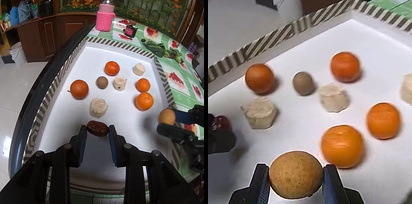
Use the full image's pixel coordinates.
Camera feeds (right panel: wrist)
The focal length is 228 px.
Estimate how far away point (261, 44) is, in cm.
25.9
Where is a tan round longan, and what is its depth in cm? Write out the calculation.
Location: (296, 174)
Edges: (269, 175), (323, 175)
Size in pixels = 323 - 269 = 54 px
True size ~ 2.7 cm
Distance from the camera = focal length * true size / size in pixels = 228 * 2.7 / 54 = 11.4 cm
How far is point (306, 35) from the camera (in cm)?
29.2
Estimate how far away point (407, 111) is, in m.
0.20
